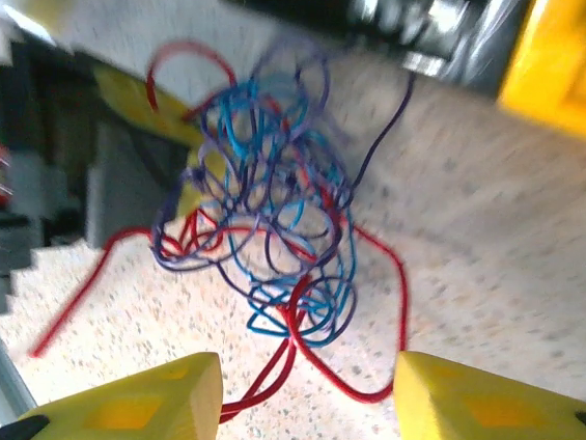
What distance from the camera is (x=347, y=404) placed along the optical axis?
17.0 centimetres

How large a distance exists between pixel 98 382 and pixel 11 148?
19.1 centimetres

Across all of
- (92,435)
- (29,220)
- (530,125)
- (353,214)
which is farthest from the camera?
(353,214)

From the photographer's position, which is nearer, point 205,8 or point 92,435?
point 92,435

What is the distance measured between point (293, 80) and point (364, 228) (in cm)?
7.6

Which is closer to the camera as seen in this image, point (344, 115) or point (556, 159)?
point (556, 159)

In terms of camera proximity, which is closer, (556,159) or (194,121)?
(556,159)

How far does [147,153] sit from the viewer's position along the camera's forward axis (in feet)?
0.474

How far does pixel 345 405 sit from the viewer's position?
17.0 cm

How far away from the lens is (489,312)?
144mm

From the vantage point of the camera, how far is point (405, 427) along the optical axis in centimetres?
8.4

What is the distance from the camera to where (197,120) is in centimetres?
17.9

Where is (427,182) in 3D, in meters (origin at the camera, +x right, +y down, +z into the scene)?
(0.052, -0.015, 0.155)

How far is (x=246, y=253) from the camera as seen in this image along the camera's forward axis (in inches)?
7.73

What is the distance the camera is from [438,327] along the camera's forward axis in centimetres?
15.2

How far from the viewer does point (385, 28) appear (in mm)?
130

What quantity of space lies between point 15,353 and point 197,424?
0.290 meters

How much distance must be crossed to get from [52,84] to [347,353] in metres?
0.149

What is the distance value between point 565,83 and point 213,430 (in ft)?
0.388

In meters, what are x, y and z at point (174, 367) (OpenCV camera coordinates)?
(-0.024, 0.030, 0.083)

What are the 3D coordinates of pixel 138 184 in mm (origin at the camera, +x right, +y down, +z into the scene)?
(-57, -13, 150)

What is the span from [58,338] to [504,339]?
26.5 centimetres

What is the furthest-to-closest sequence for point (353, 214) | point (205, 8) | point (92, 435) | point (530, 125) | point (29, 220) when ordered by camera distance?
point (205, 8) → point (353, 214) → point (530, 125) → point (29, 220) → point (92, 435)
